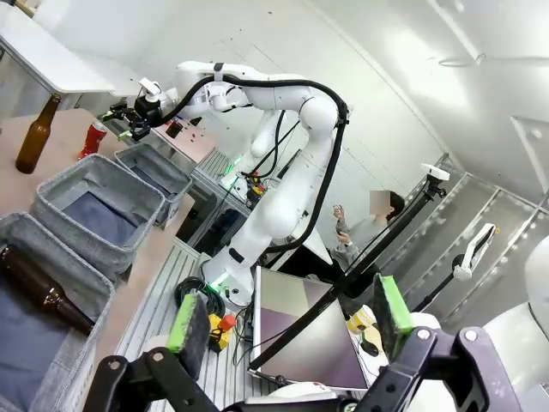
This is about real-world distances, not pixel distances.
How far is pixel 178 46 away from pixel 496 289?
3.37 m

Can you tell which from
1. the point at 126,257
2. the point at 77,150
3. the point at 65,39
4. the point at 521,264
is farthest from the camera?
the point at 521,264

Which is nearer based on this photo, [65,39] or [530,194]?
[65,39]

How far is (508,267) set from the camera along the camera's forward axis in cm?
216.8

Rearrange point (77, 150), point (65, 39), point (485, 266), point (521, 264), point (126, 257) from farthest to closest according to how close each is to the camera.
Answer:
point (485, 266) > point (521, 264) > point (65, 39) > point (77, 150) > point (126, 257)

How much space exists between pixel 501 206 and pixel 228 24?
3.10 meters

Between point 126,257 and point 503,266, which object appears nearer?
point 126,257

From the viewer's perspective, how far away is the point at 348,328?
3.958 feet

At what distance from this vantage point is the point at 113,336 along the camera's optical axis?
399 mm

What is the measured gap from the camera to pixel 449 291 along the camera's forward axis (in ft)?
8.42

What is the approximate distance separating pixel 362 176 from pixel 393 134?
53.9cm

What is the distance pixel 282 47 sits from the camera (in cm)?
240.6

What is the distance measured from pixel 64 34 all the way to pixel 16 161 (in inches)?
48.63

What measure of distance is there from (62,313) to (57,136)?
18.64 inches

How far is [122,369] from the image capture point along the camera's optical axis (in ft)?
0.29

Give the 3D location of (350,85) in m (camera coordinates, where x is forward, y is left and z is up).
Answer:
(2.647, -0.691, 1.156)

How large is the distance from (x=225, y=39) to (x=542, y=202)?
10.379 ft

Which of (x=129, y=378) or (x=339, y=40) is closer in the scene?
(x=129, y=378)

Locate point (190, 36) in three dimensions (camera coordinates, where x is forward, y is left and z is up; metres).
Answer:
(2.210, 0.698, 1.432)

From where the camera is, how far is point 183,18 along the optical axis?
212.6 cm

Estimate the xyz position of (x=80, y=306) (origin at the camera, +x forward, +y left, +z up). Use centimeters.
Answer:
(38.1, 28.7, -14.1)

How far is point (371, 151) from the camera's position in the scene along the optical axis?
2.94 metres

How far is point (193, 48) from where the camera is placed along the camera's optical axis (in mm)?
2263
